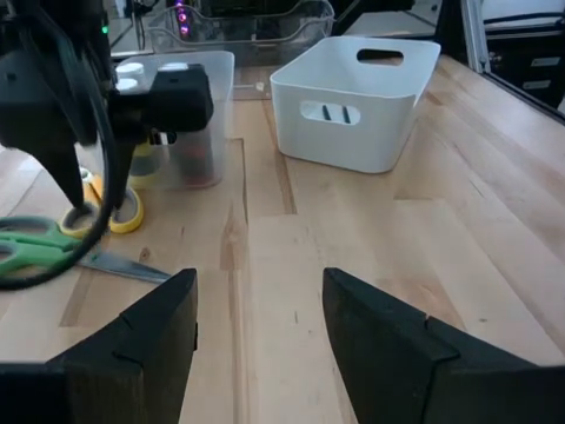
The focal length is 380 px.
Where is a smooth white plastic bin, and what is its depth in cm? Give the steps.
Pixel: (306, 100)
Edge pixels: (273, 98), (415, 108)
Span in the image = √((415 − 273)² + (108 − 98)²) = 142 px
True span ≈ 12.9 cm
Distance = focal length × true span / span in the image = 380 × 12.9 / 142 = 34.5 cm
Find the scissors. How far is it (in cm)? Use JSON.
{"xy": [26, 242], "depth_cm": 32.2}
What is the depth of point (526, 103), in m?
0.472
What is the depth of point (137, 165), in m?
0.366
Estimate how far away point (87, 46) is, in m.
0.235
